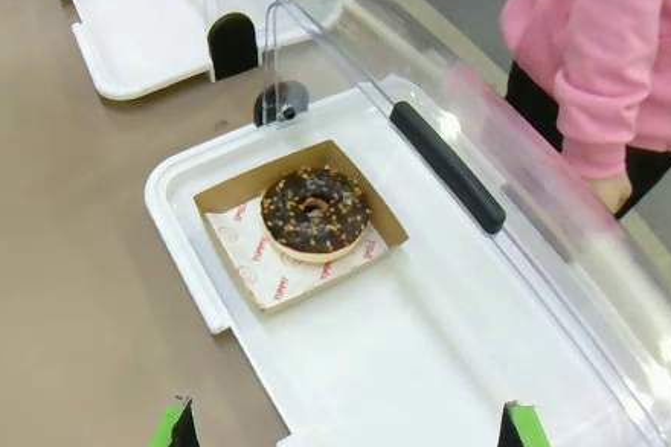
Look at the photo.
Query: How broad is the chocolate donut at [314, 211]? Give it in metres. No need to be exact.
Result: I'd put it at 0.09 m.
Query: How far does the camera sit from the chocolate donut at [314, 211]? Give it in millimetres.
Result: The depth is 476 mm.
